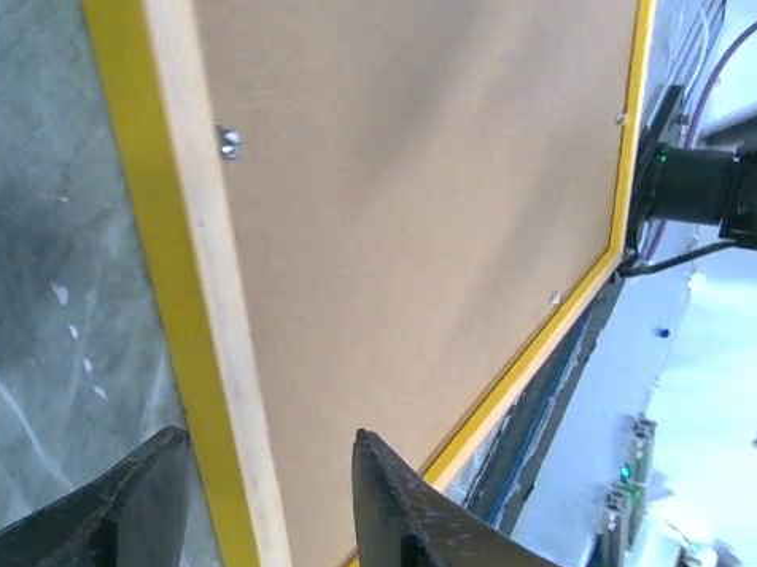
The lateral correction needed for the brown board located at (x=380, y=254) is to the right.
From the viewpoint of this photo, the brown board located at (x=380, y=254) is 26.3 centimeters away.
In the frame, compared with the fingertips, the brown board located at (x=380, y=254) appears higher.
